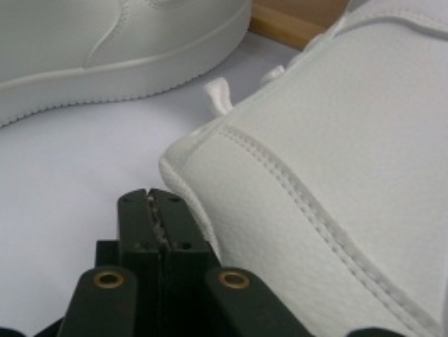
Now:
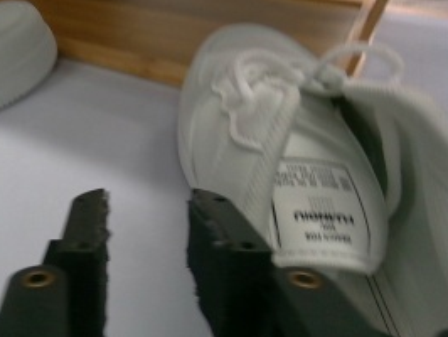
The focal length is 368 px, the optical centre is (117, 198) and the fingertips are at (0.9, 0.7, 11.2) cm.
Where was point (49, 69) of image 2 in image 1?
[237, 44]
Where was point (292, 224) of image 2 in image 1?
out of view
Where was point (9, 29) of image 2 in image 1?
out of view
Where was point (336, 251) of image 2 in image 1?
out of view
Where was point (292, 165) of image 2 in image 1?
out of view
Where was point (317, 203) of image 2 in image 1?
out of view
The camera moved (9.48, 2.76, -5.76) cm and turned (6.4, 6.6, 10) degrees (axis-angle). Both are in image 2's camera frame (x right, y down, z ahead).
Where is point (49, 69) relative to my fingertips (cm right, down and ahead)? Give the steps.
Same point in image 1: (237, 44)
Lens distortion: small
Without the rotation = (237, 44) rotated by (-6.4, -6.6, -10) degrees = (165, 80)
Shift in x = 165 - 49 = 116 px
Pixels from centre = 165 - 117 = 48 px
Depth = (focal length · move right - pixels from centre · move ahead) / shift = (368 · 9.48 - 48 · (-5.76)) / 116 = (3488.64 - (-276.48)) / 116 = 3765.12 / 116 = 32.5 cm
Right of the camera = (x - centre x) · depth / focal length = (49 - 117) · 32.5 / 368 = -6.0 cm
Down from the camera = (y - centre y) · depth / focal length = (69 - 198) · 32.5 / 368 = -11.4 cm
From the fingertips = (right, down, depth) - fingertips = (-6.0, -11.4, 32.5) - (0.9, 0.7, 11.2) = (-6.9, -12.1, 21.3) cm
Would the fingertips close on that exact spot? no
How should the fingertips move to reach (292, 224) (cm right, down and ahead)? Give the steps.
Same point in image 1: out of view, so can't triangulate
Estimated depth ≈ 10.0 cm
Right of the camera = (x - centre x) · depth / focal length = (292 - 117) · 10.0 / 368 = 4.8 cm
Down from the camera = (y - centre y) · depth / focal length = (224 - 198) · 10.0 / 368 = 0.7 cm
From the fingertips = (right, down, depth) - fingertips = (4.8, 0.7, 10.0) - (0.9, 0.7, 11.2) = (3.9, 0.0, -1.2) cm
Would the fingertips close on that exact spot? maybe
